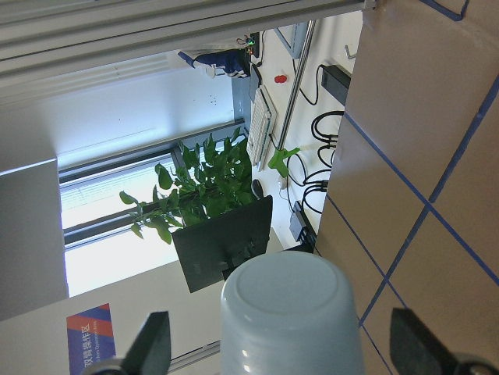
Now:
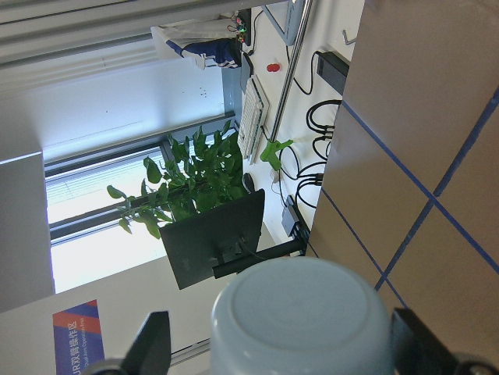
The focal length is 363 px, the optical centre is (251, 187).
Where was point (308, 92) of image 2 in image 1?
[313, 103]
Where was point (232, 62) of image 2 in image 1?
[241, 71]
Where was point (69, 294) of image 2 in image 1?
[82, 297]
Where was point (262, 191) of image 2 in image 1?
[270, 197]
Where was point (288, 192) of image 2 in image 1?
[295, 198]
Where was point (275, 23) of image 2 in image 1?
[282, 38]
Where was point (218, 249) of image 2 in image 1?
[228, 253]
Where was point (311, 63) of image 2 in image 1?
[316, 76]
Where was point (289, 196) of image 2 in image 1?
[297, 202]
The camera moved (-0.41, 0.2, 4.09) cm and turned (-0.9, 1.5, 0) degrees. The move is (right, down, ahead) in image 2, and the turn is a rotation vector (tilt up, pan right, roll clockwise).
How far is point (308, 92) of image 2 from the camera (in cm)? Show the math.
Match in image 1: (313, 103)
Lens distortion: small
Corrected for the turn = (313, 103) rotated by (0.9, -1.5, 0) degrees = (303, 97)
Parallax in x = 303 − 308 = -5 px, too small to triangulate
Depth ≈ 90.4 cm
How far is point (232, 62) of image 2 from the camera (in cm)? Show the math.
Match in image 1: (241, 71)
Lens distortion: small
Corrected for the turn = (241, 71) rotated by (0.9, -1.5, 0) degrees = (231, 65)
Parallax in y = 65 − 62 = 3 px, too small to triangulate
Depth ≈ 156.1 cm
